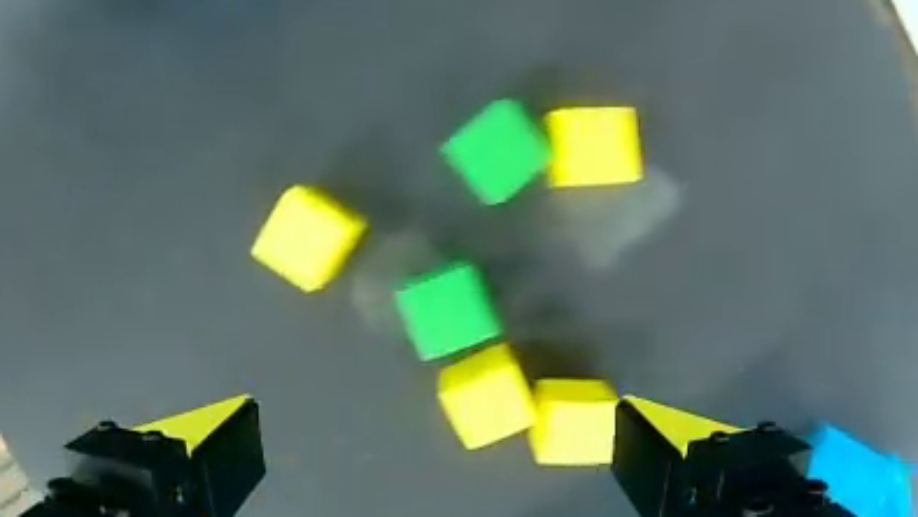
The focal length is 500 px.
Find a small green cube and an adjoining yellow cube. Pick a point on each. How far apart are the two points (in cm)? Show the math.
Small green cube: pixel (499, 150), depth: about 17.8 cm
Adjoining yellow cube: pixel (592, 143), depth: about 17.9 cm
Difference in the image plane: about 3.6 cm
Depth difference = 17.9 - 17.8 = 0.1 cm
Distance = sqrt(difference in the image plane^2 + depth difference^2) = sqrt(3.6^2 + 0.1^2) = 3.6 cm
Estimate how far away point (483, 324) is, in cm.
18.1
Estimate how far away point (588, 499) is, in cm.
21.8
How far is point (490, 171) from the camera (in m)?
0.180
